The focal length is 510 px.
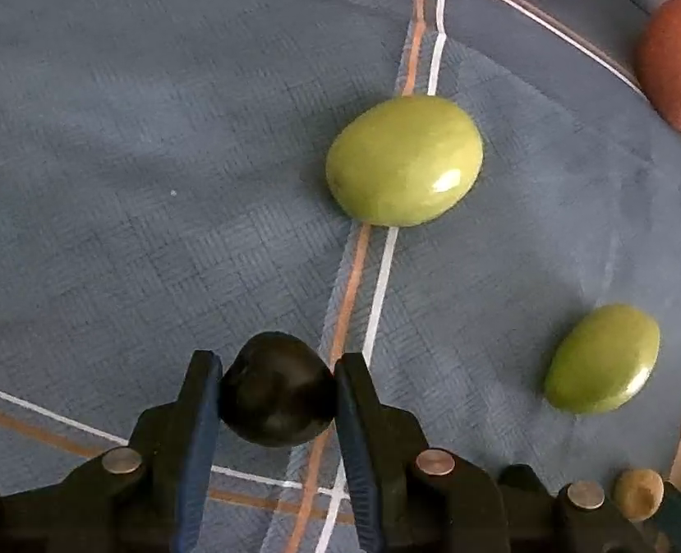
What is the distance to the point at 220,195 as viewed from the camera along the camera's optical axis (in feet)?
0.490

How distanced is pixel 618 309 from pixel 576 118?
0.299 ft

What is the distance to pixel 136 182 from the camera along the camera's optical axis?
14.1cm

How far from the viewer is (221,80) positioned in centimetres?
15.4

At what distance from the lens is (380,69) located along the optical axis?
17.5cm

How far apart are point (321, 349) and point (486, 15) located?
0.163 metres

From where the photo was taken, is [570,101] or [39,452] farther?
[570,101]

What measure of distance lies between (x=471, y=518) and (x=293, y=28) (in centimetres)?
16.3

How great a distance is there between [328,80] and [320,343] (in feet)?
0.293

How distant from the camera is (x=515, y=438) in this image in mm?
177

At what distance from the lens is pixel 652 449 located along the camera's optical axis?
206 millimetres

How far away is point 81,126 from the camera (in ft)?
0.447

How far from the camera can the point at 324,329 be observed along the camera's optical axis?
0.156 meters

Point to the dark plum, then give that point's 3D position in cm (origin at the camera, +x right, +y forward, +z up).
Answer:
(276, 401), at (-1.4, 11.1, -2.8)

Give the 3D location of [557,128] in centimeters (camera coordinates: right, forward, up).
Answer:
(9.7, 20.2, 6.2)

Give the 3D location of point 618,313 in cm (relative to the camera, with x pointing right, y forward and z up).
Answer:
(10.6, 17.1, -1.6)

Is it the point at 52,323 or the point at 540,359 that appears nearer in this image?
the point at 52,323

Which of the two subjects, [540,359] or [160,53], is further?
[540,359]
